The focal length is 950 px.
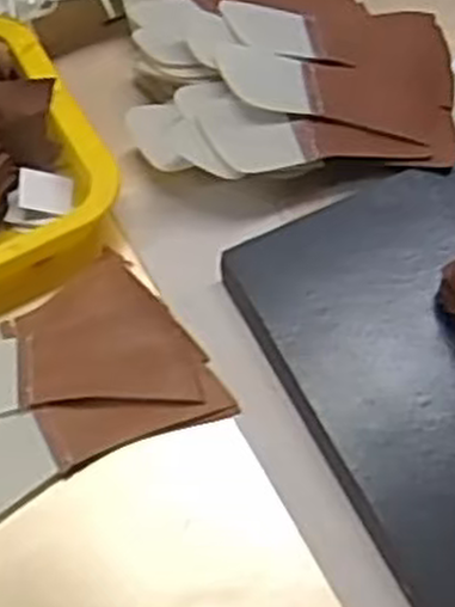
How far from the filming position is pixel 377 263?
1.857ft

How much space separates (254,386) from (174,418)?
0.164 ft

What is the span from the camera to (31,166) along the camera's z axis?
620mm

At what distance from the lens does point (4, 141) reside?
23.40 inches

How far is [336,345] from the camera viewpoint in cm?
54.1

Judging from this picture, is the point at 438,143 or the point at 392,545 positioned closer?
the point at 392,545

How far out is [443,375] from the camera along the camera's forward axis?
530 millimetres

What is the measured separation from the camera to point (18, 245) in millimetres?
565

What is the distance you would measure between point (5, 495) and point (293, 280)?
201 millimetres

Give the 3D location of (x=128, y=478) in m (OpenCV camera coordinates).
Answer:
(-0.054, 0.096, 0.533)

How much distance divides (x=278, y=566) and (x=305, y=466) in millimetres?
57

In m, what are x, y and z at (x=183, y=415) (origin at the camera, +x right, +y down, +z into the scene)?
(-0.024, 0.063, 0.544)

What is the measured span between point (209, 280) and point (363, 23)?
0.224m

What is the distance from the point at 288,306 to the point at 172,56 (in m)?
0.194

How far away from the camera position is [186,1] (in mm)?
693

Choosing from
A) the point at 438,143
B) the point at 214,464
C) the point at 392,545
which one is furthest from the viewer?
the point at 438,143

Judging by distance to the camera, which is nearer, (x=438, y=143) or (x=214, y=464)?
(x=214, y=464)

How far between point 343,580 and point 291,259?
18.6 cm

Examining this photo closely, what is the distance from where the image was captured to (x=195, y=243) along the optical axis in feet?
1.994

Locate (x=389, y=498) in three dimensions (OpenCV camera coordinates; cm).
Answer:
(8.5, 10.1, 49.2)

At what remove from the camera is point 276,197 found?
615 mm

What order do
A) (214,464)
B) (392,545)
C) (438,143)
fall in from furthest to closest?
(438,143) > (214,464) > (392,545)

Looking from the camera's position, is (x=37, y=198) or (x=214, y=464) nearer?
(x=214, y=464)
